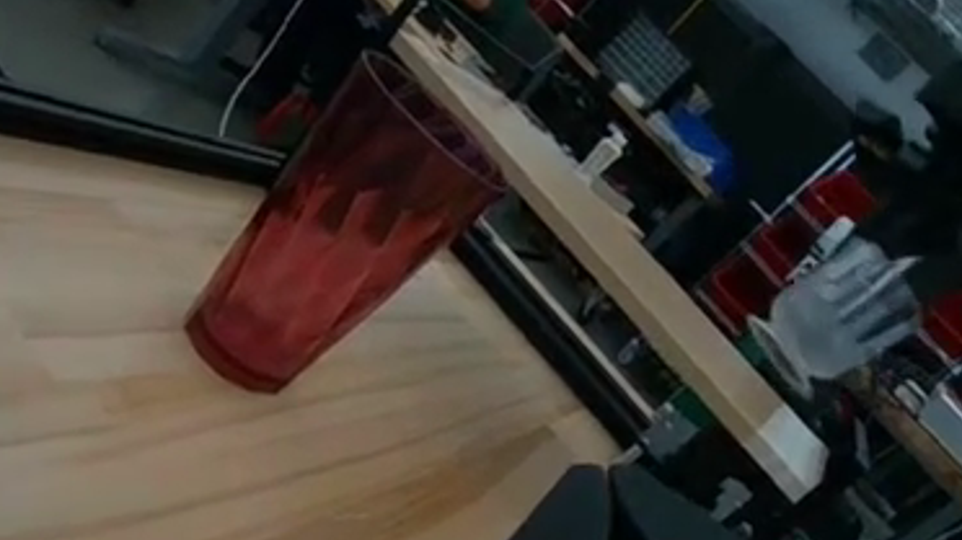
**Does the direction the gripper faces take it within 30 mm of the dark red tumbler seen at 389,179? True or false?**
False

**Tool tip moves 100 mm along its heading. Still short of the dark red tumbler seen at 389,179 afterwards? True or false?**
True

